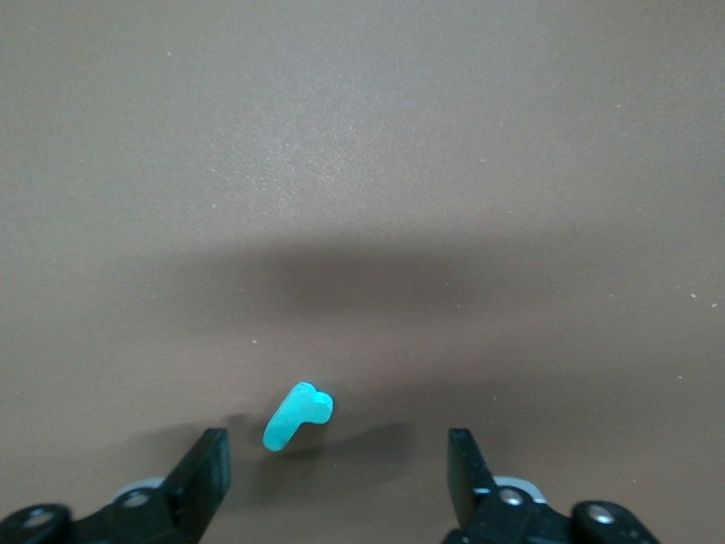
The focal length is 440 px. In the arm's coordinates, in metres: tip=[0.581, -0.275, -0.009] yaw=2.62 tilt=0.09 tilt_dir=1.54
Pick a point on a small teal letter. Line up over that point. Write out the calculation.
Small teal letter: pixel (297, 415)
Spot straight below the gripper: (338, 442)
Gap right in the picture ≈ -0.014 m
Gap up in the picture ≈ 0.015 m
Picture right, in the arm's axes = (cos(yaw), sin(yaw)) = (cos(2.62), sin(2.62)) = (-0.867, 0.498)
Picture up, in the arm's axes = (-sin(yaw), cos(yaw)) = (-0.498, -0.867)
Move = gap right * picture right + gap up * picture up = -0.014 * (-0.867, 0.498) + 0.015 * (-0.498, -0.867) = (0.005, -0.020) m
Goal = tip + move = (0.581, -0.275) + (0.005, -0.020) = (0.586, -0.295) m
Length of the move = sqrt(0.005^2 + (-0.020)^2) = 0.021 m
Lined up to begin with (within 0.02 m)? 0.021 >= 0.02, so no
